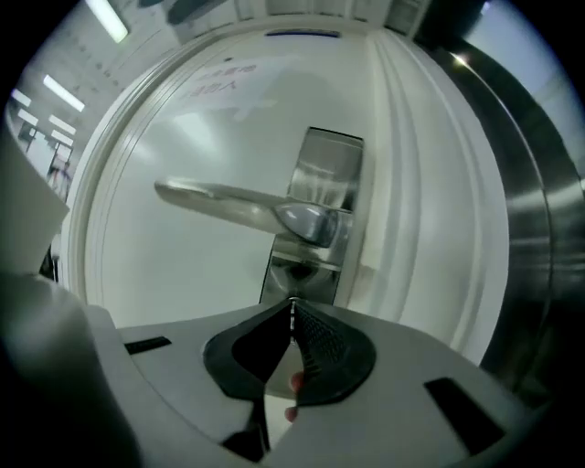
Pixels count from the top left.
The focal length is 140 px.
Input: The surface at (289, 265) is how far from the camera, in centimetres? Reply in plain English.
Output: Measured from the camera, the surface at (289, 265) is 12cm away.
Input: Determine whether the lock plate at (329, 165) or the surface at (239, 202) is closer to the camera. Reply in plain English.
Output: Out of the lock plate at (329, 165) and the surface at (239, 202), closest to the camera is the surface at (239, 202).
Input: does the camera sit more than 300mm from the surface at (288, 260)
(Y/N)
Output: N
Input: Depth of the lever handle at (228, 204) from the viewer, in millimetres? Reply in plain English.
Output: From the viewpoint of this photo, the lever handle at (228, 204) is 72mm away.
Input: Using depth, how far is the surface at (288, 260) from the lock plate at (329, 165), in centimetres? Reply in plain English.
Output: The surface at (288, 260) and the lock plate at (329, 165) sit about 11cm from each other.
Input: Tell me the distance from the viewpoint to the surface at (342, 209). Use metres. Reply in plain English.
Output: Measured from the camera, the surface at (342, 209) is 0.13m away.
